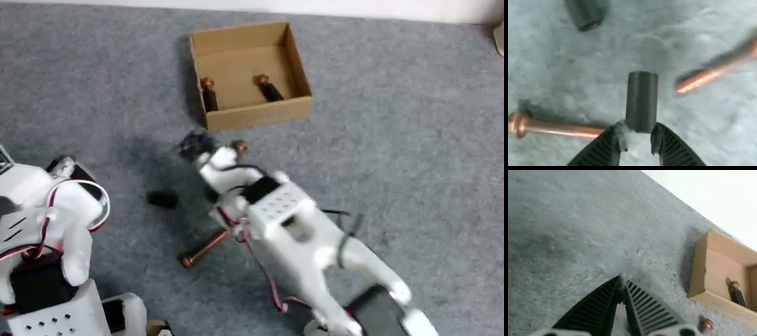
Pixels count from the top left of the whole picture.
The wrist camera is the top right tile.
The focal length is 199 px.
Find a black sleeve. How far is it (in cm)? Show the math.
Position in the image: (641, 100)
Opposite edges: (640, 132), (643, 72)
Size in pixels = sqrt((643 - 640)^2 + (132 - 72)^2) = 60 px
Actual size ≈ 3.4 cm
Depth = focal length * actual size / size in pixels = 199 * 3.4 / 60 = 11.3 cm
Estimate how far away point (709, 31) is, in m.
0.144
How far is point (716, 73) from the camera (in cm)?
14.6
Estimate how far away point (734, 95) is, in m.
0.153
